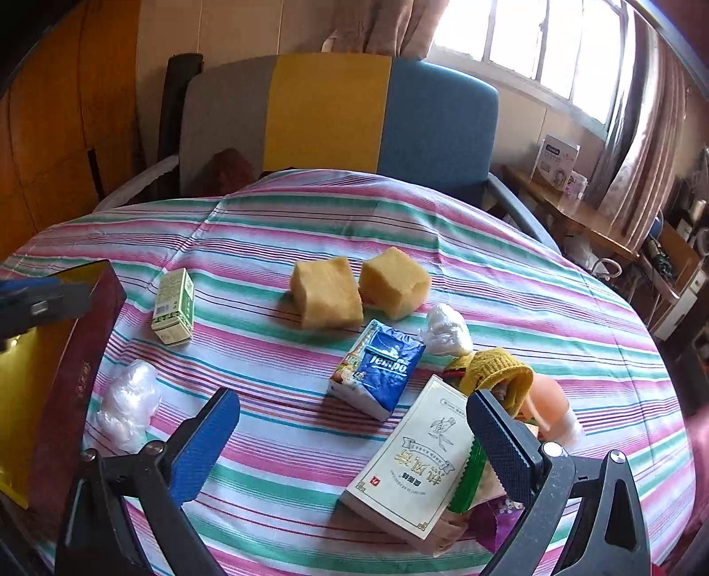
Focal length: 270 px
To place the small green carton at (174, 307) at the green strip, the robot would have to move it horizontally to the right in the image.
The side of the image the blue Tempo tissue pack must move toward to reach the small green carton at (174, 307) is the left.
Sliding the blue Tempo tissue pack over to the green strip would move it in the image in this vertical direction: down.
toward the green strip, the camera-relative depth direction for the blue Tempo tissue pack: closer
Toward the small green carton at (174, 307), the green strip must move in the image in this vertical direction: up.
